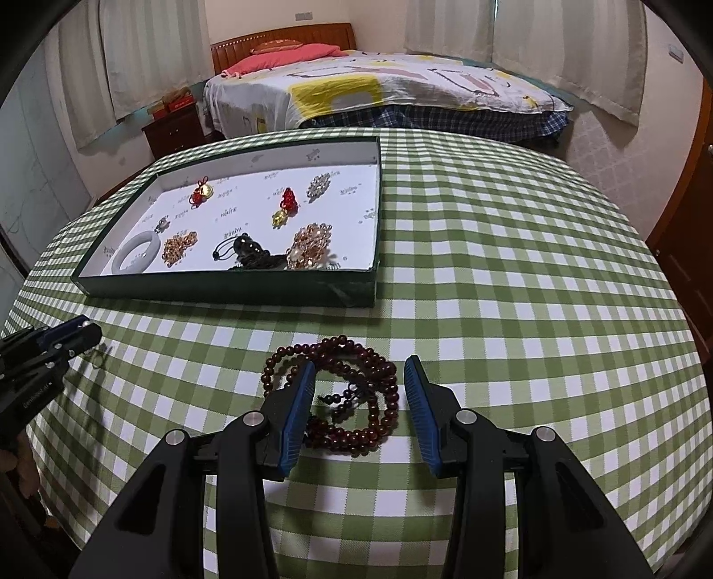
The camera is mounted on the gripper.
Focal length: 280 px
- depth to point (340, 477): 11.2 centimetres
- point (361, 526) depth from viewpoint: 9.6 centimetres
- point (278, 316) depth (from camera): 17.1 centimetres
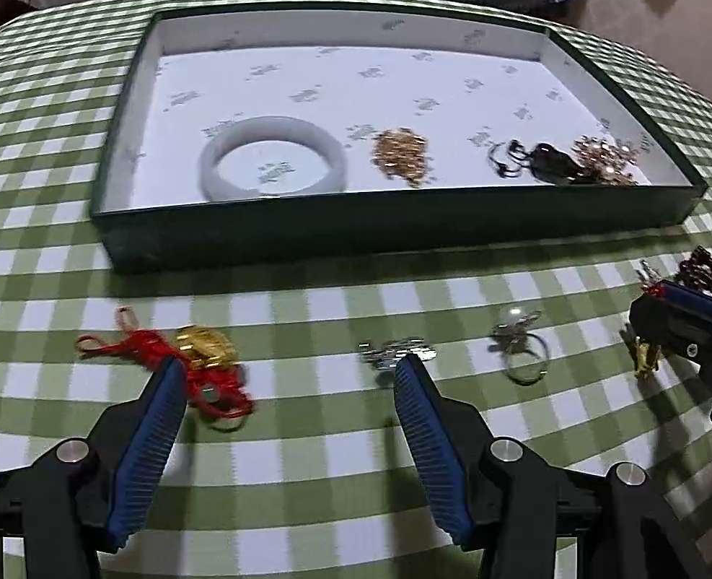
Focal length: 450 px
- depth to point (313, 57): 28.2 centimetres
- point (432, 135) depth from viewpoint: 24.1 centimetres
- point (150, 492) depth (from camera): 8.0 centimetres
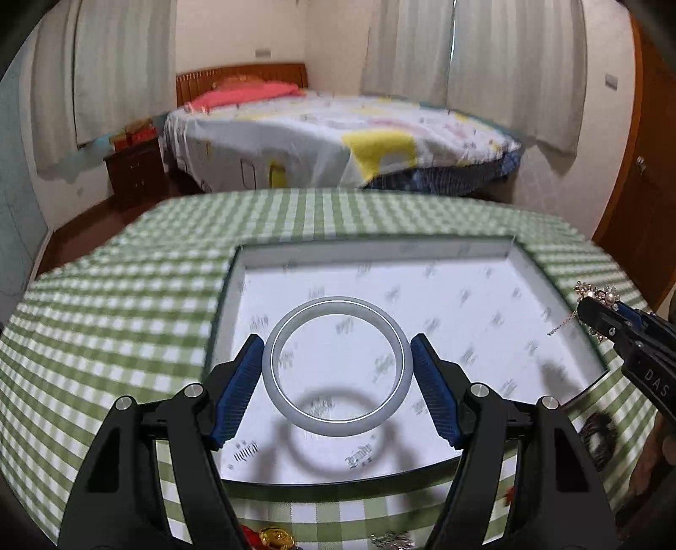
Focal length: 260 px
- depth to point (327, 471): 12.6 centimetres
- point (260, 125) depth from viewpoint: 60.9 centimetres
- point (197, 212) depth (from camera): 40.4 centimetres
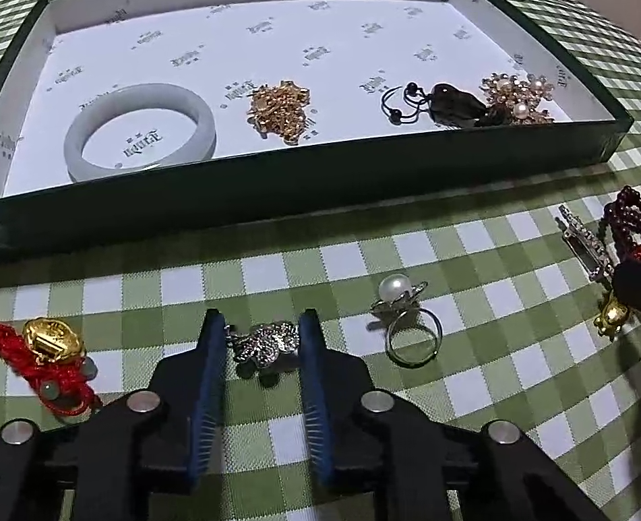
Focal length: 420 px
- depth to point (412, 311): 14.2 centimetres
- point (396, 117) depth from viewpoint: 19.3 centimetres
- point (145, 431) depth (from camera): 7.0 centimetres
